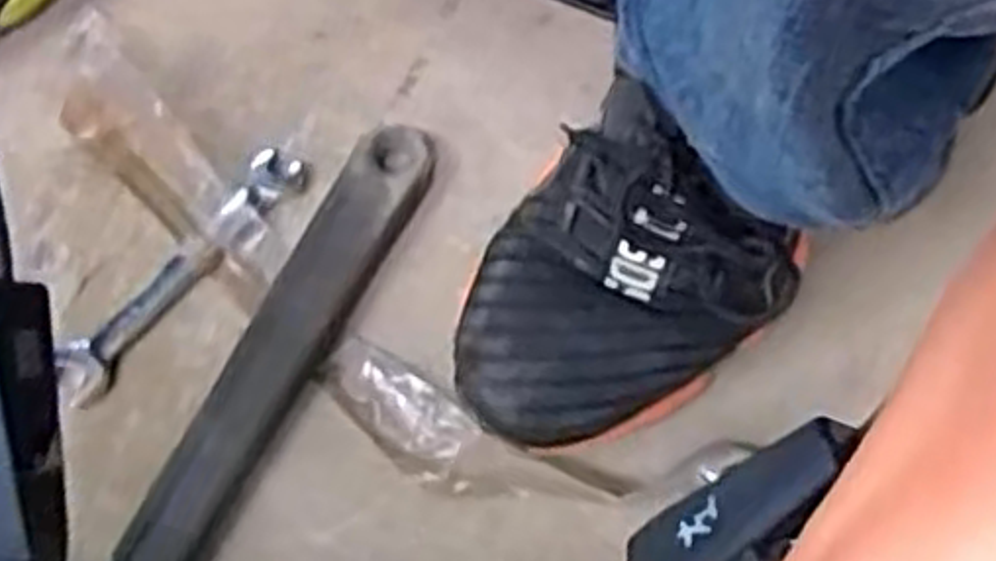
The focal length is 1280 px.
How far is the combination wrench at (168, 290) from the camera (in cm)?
51.1
